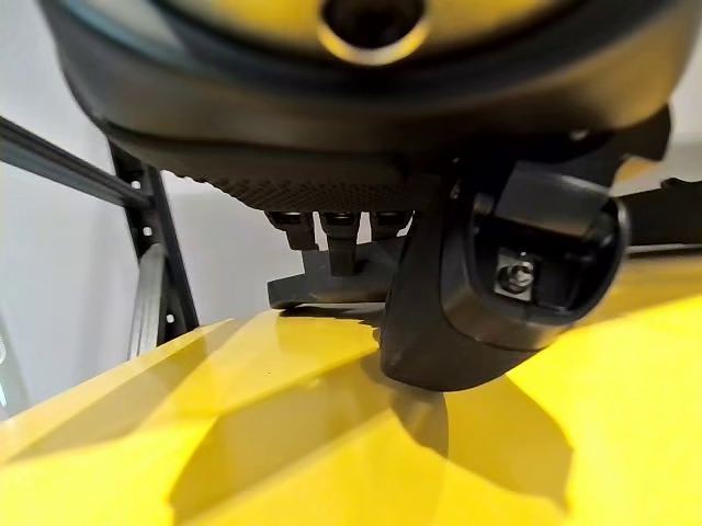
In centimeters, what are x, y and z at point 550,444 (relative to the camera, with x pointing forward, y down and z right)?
(8.3, 4.2, 4.6)

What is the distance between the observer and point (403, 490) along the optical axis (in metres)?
0.075

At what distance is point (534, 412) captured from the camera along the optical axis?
0.098 meters

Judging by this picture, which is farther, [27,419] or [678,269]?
[678,269]

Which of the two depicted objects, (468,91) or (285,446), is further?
(285,446)

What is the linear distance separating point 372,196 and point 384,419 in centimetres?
6.8

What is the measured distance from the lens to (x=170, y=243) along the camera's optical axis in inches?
23.03

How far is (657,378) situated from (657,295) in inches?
3.31

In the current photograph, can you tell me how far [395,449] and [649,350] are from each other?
95 mm

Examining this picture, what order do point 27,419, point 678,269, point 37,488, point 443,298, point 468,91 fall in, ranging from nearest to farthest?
point 468,91, point 443,298, point 37,488, point 27,419, point 678,269

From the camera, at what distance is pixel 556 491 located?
0.233 ft

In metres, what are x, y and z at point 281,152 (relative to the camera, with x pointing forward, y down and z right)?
(0.057, -0.021, -0.014)

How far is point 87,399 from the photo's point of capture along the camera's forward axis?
0.531ft

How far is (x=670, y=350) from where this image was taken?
112mm

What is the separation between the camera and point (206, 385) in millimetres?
153

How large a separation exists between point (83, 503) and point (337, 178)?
4.23 inches

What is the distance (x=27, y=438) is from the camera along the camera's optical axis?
0.414ft

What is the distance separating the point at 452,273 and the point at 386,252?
0.457 feet

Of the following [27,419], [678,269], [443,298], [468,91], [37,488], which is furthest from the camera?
[678,269]

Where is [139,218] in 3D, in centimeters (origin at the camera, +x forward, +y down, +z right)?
(58.6, -10.0, -39.6)

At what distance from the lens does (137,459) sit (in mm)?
103

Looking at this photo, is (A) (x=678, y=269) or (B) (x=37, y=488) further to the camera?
(A) (x=678, y=269)
